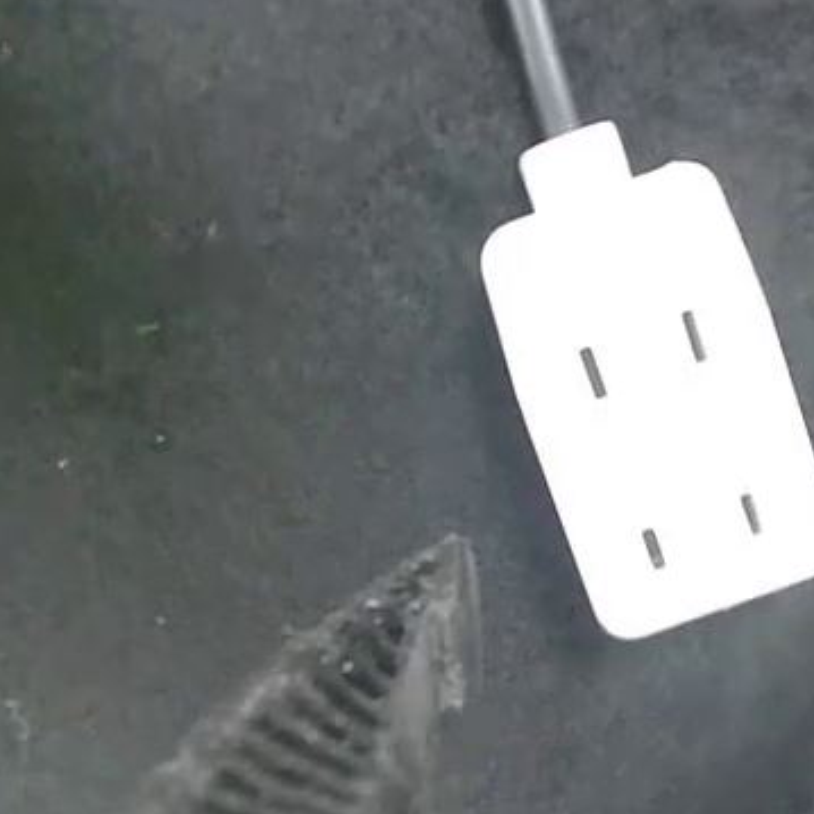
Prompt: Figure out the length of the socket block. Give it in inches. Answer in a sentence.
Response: It's 2.3 inches long.

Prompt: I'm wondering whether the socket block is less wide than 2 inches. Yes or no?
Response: Yes

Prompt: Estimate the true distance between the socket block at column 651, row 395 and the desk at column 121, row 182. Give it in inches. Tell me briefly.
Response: Close to 2.7 inches.

